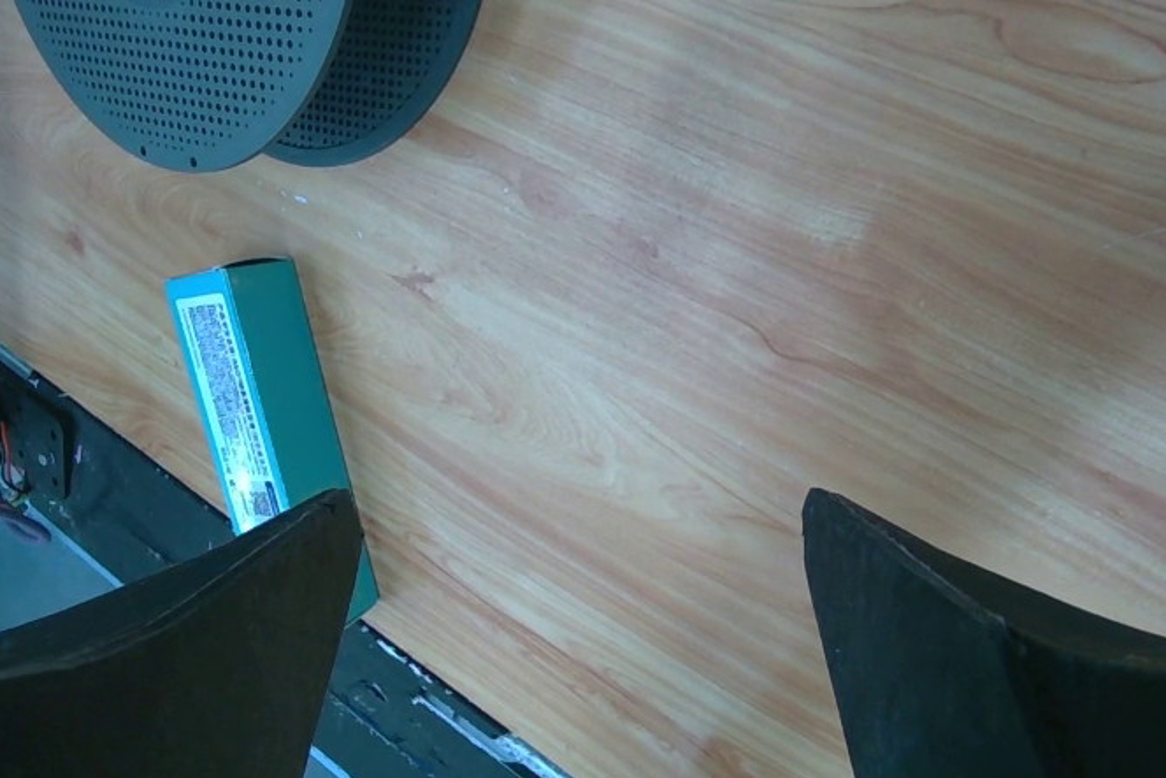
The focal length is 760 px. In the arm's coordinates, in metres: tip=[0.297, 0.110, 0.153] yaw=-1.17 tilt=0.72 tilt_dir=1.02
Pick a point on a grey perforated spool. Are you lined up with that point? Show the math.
Grey perforated spool: pixel (187, 74)
Spot straight below the gripper: (750, 359)
Error right in the picture ~ -0.190 m
Error up in the picture ~ 0.099 m
Picture right, in the arm's axes = (cos(yaw), sin(yaw)) = (cos(-1.17), sin(-1.17)) = (0.390, -0.921)
Picture up, in the arm's axes = (-sin(yaw), cos(yaw)) = (0.921, 0.390)
Move = error right * picture right + error up * picture up = -0.190 * (0.390, -0.921) + 0.099 * (0.921, 0.390) = (0.017, 0.214) m
Target = tip + move = (0.297, 0.110) + (0.017, 0.214) = (0.314, 0.324) m
Distance to move = sqrt(0.017**2 + 0.214**2) = 0.215 m
Lined up (within 0.02 m)? 0.215 >= 0.02, so no
